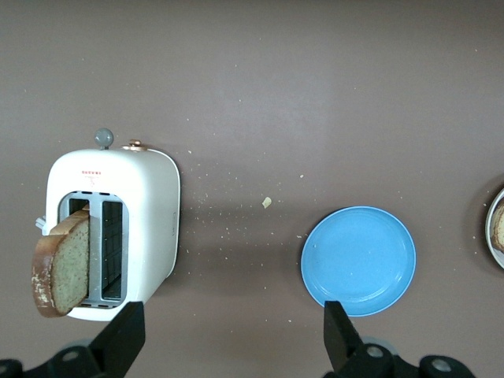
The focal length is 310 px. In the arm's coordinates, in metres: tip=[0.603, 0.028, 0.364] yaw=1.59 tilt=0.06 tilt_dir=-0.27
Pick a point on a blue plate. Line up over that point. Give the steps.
Blue plate: pixel (359, 256)
Going straight down, the gripper lands at: (252, 196)
Error right in the picture ≈ 0.187 m
Error up in the picture ≈ -0.110 m
Picture right, in the arm's axes = (cos(yaw), sin(yaw)) = (cos(1.59), sin(1.59)) = (-0.019, 1.000)
Picture up, in the arm's axes = (-sin(yaw), cos(yaw)) = (-1.000, -0.019)
Move = error right × picture right + error up × picture up = 0.187 × (-0.019, 1.000) + (-0.110) × (-1.000, -0.019) = (0.106, 0.189) m
New position = tip + move = (0.603, 0.028) + (0.106, 0.189) = (0.709, 0.217) m
Distance to move = √(0.106² + 0.189²) = 0.217 m
Lined up to begin with (within 0.02 m)? 0.217 ≥ 0.02, so no
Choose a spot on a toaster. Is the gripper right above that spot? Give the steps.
Toaster: pixel (128, 184)
Going straight down, the gripper lands at: (252, 196)
Error right in the picture ≈ -0.145 m
Error up in the picture ≈ 0.043 m
Picture right, in the arm's axes = (cos(yaw), sin(yaw)) = (cos(1.59), sin(1.59)) = (-0.019, 1.000)
Picture up, in the arm's axes = (-sin(yaw), cos(yaw)) = (-1.000, -0.019)
Move = error right × picture right + error up × picture up = -0.145 × (-0.019, 1.000) + 0.043 × (-1.000, -0.019) = (-0.040, -0.146) m
New position = tip + move = (0.603, 0.028) + (-0.040, -0.146) = (0.563, -0.118) m
Distance to move = √((-0.040)² + (-0.146)²) = 0.151 m
Lined up (within 0.02 m)? 0.151 ≥ 0.02, so no
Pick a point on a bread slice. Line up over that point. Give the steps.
Bread slice: pixel (60, 264)
Going straight down, the gripper lands at: (252, 196)
Error right in the picture ≈ -0.202 m
Error up in the picture ≈ -0.035 m
Picture right, in the arm's axes = (cos(yaw), sin(yaw)) = (cos(1.59), sin(1.59)) = (-0.019, 1.000)
Picture up, in the arm's axes = (-sin(yaw), cos(yaw)) = (-1.000, -0.019)
Move = error right × picture right + error up × picture up = -0.202 × (-0.019, 1.000) + (-0.035) × (-1.000, -0.019) = (0.039, -0.201) m
New position = tip + move = (0.603, 0.028) + (0.039, -0.201) = (0.642, -0.173) m
Distance to move = √(0.039² + (-0.201)²) = 0.205 m
Lined up to begin with (within 0.02 m)? 0.205 ≥ 0.02, so no
